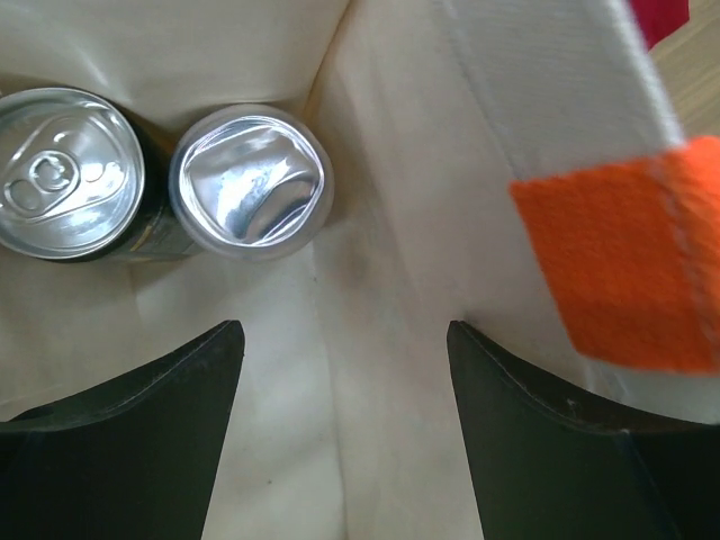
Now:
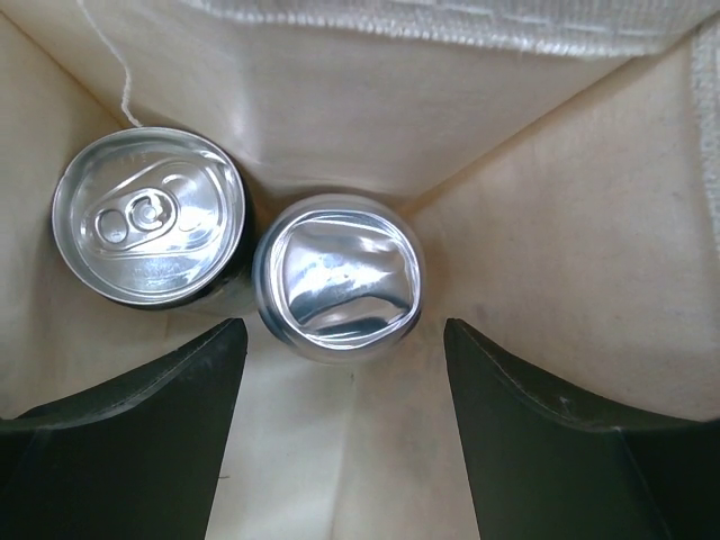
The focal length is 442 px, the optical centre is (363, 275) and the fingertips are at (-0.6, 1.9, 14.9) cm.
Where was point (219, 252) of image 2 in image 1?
[132, 193]
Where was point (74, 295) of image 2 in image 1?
[18, 266]
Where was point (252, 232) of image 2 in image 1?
[159, 167]
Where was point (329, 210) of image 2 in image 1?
[215, 127]
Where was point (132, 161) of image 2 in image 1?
[17, 129]
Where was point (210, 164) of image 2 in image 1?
[93, 113]
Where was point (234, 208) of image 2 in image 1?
[130, 149]
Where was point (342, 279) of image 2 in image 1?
[251, 184]
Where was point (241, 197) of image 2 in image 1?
[133, 137]
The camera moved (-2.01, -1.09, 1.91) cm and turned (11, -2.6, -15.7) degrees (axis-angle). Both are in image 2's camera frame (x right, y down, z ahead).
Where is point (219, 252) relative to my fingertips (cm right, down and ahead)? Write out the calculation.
Match in image 1: (132, 193)
Lens distortion: small
Corrected for the turn = (132, 193) rotated by (-11, 2.6, 15.7) degrees = (181, 225)
Parallax in x = 181 - 219 = -38 px
Pixels from centre = 181 - 363 = -182 px
Depth = (focal length * move right - pixels from centre * move ahead) / parallax = (442 * (-2.01) - (-182) * 1.91) / (-38) = (-888.42 - (-347.62)) / (-38) = -540.8 / (-38) = 14.2 cm
Right of the camera = (x - centre x) * depth / focal length = (219 - 363) * 14.2 / 442 = -4.6 cm
Down from the camera = (y - centre y) * depth / focal length = (252 - 275) * 14.2 / 442 = -0.7 cm
From the fingertips = (right, down, depth) - fingertips = (-4.6, -0.7, 14.2) - (-0.6, 1.9, 14.9) = (-4.0, -2.6, -0.7) cm
Between the fingers? no
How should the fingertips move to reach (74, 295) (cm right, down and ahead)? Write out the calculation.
Match in image 1: (18, 266)
Lens distortion: small
Corrected for the turn = (18, 266) rotated by (-11, 2.6, 15.7) degrees = (54, 262)
Parallax in y = 262 - 295 = -33 px
Pixels from centre = 262 - 275 = -13 px
Depth = (focal length * move down - pixels from centre * move ahead) / parallax = (442 * (-1.09) - (-13) * 1.91) / (-33) = (-481.78 - (-24.83)) / (-33) = -456.95 / (-33) = 13.8 cm
Right of the camera = (x - centre x) * depth / focal length = (74 - 363) * 13.8 / 442 = -9.0 cm
Down from the camera = (y - centre y) * depth / focal length = (295 - 275) * 13.8 / 442 = 0.6 cm
From the fingertips = (right, down, depth) - fingertips = (-9.0, 0.6, 13.8) - (-0.6, 1.9, 14.9) = (-8.4, -1.3, -1.1) cm
Between the fingers? no
